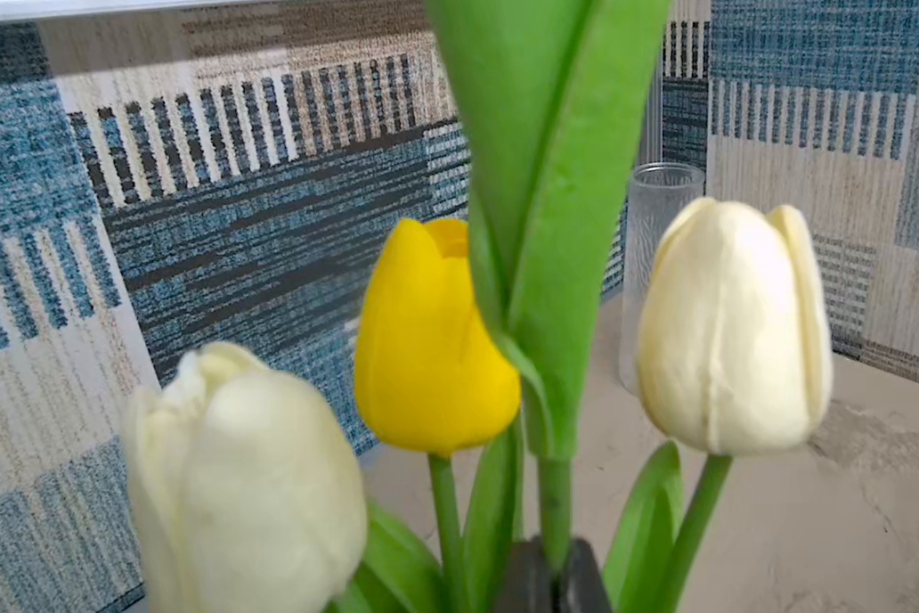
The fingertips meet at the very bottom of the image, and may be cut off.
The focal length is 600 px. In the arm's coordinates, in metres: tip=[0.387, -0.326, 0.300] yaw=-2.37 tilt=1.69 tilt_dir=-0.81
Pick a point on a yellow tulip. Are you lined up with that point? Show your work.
Yellow tulip: at (436, 384)
Where the gripper would land if lowered vertically: (544, 576)
Error right in the image ≈ -0.019 m
Error up in the image ≈ 0.024 m
Image right, in the arm's axes = (cos(yaw), sin(yaw)) = (cos(-2.37), sin(-2.37)) = (-0.717, -0.697)
Image up, in the arm's axes = (-sin(yaw), cos(yaw)) = (0.697, -0.717)
Move = error right × image right + error up × image up = -0.019 × (-0.717, -0.697) + 0.024 × (0.697, -0.717) = (0.030, -0.004) m
Target = tip + move = (0.387, -0.326) + (0.030, -0.004) = (0.417, -0.330) m
Distance to move = √(0.030² + (-0.004)²) = 0.030 m
Lined up (within 0.02 m)? 0.030 ≥ 0.02, so no
